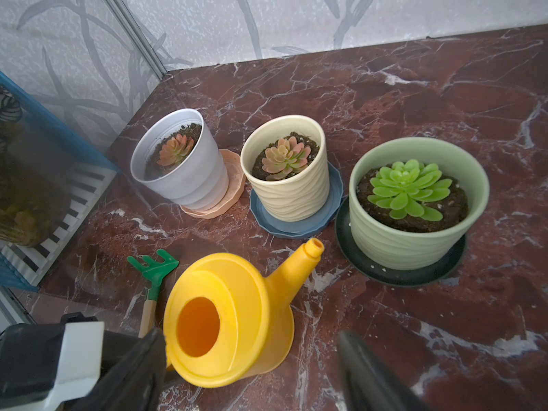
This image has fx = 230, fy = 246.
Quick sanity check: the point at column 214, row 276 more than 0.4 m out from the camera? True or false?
False
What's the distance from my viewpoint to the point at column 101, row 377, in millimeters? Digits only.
155
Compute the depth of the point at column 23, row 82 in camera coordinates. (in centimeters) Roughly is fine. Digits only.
49
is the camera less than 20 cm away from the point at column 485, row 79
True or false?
False
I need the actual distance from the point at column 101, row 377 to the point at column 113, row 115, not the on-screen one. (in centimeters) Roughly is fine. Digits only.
75
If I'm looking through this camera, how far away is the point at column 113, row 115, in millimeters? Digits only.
677
